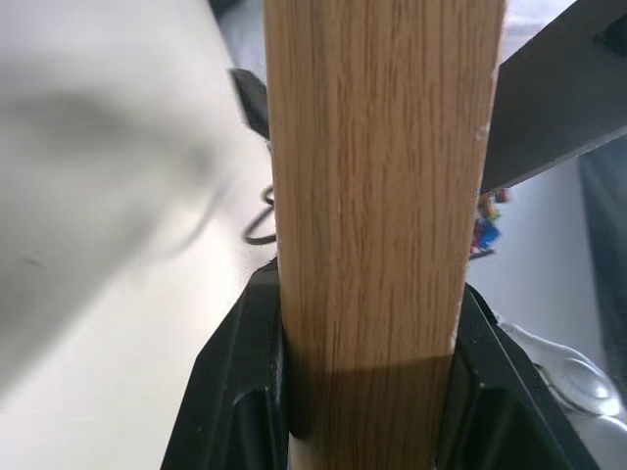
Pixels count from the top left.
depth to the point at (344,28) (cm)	5.0
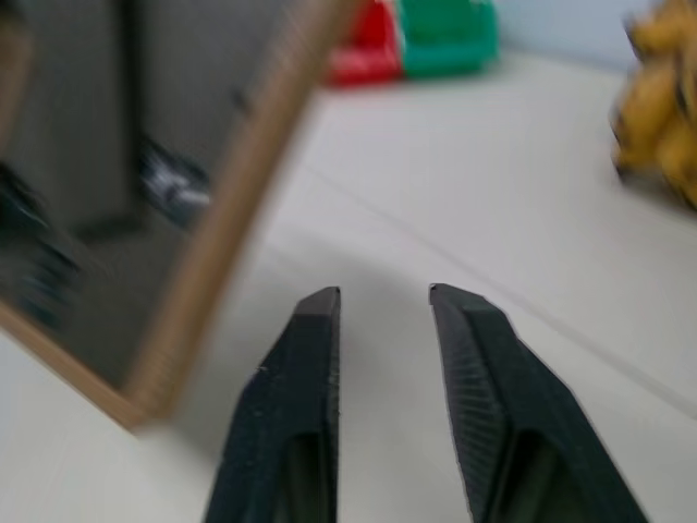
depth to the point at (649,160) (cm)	30.0
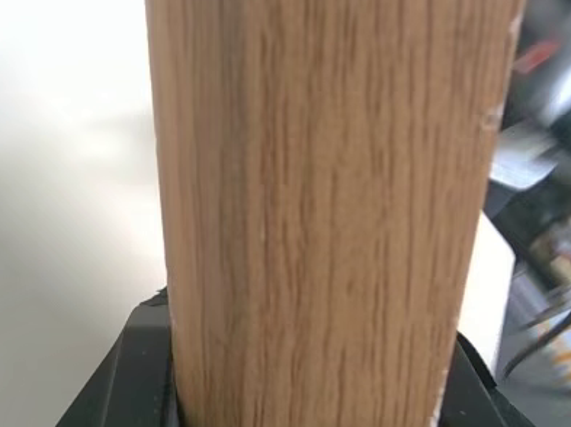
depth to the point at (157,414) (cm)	5.8
